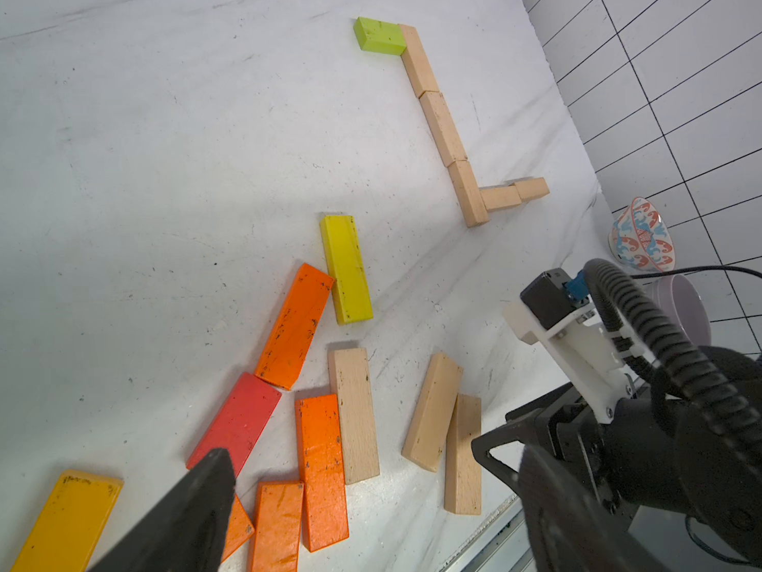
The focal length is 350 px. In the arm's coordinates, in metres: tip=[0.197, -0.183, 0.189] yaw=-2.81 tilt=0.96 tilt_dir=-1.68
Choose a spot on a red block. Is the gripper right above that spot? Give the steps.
Red block: at (236, 426)
Spot straight below the gripper: (240, 433)
Offset right in the picture ≈ -0.003 m
Offset up in the picture ≈ 0.003 m
Picture right, in the arm's axes = (cos(yaw), sin(yaw)) = (cos(-2.81), sin(-2.81)) = (-0.946, -0.326)
Picture up, in the arm's axes = (-sin(yaw), cos(yaw)) = (0.326, -0.946)
Move = offset right · picture right + offset up · picture up = -0.003 · (-0.946, -0.326) + 0.003 · (0.326, -0.946) = (0.004, -0.002) m
Target = tip + move = (0.197, -0.183) + (0.004, -0.002) = (0.201, -0.185) m
Length of the move = √(0.004² + (-0.002)²) = 0.004 m
Lined up (within 0.02 m)? 0.004 < 0.02, so yes
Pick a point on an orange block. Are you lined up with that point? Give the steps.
Orange block: at (318, 429)
Spot straight below the gripper: (240, 433)
Offset right in the picture ≈ 0.053 m
Offset up in the picture ≈ 0.001 m
Picture right, in the arm's axes = (cos(yaw), sin(yaw)) = (cos(-2.81), sin(-2.81)) = (-0.946, -0.326)
Picture up, in the arm's axes = (-sin(yaw), cos(yaw)) = (0.326, -0.946)
Move = offset right · picture right + offset up · picture up = 0.053 · (-0.946, -0.326) + 0.001 · (0.326, -0.946) = (-0.050, -0.018) m
Target = tip + move = (0.197, -0.183) + (-0.050, -0.018) = (0.147, -0.201) m
Length of the move = √((-0.050)² + (-0.018)²) = 0.053 m
Lined up (within 0.02 m)? 0.053 ≥ 0.02, so no
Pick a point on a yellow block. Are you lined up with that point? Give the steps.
Yellow block: at (65, 533)
Spot straight below the gripper: (240, 433)
Offset right in the picture ≈ -0.079 m
Offset up in the picture ≈ -0.039 m
Picture right, in the arm's axes = (cos(yaw), sin(yaw)) = (cos(-2.81), sin(-2.81)) = (-0.946, -0.326)
Picture up, in the arm's axes = (-sin(yaw), cos(yaw)) = (0.326, -0.946)
Move = offset right · picture right + offset up · picture up = -0.079 · (-0.946, -0.326) + (-0.039) · (0.326, -0.946) = (0.062, 0.063) m
Target = tip + move = (0.197, -0.183) + (0.062, 0.063) = (0.259, -0.120) m
Length of the move = √(0.062² + 0.063²) = 0.088 m
Lined up (within 0.02 m)? 0.088 ≥ 0.02, so no
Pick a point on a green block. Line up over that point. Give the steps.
Green block: at (380, 35)
Spot straight below the gripper: (240, 433)
Offset right in the picture ≈ 0.105 m
Offset up in the picture ≈ 0.392 m
Picture right, in the arm's axes = (cos(yaw), sin(yaw)) = (cos(-2.81), sin(-2.81)) = (-0.946, -0.326)
Picture up, in the arm's axes = (-sin(yaw), cos(yaw)) = (0.326, -0.946)
Move = offset right · picture right + offset up · picture up = 0.105 · (-0.946, -0.326) + 0.392 · (0.326, -0.946) = (0.028, -0.405) m
Target = tip + move = (0.197, -0.183) + (0.028, -0.405) = (0.225, -0.588) m
Length of the move = √(0.028² + (-0.405)²) = 0.406 m
Lined up already (within 0.02 m)? 0.406 ≥ 0.02, so no
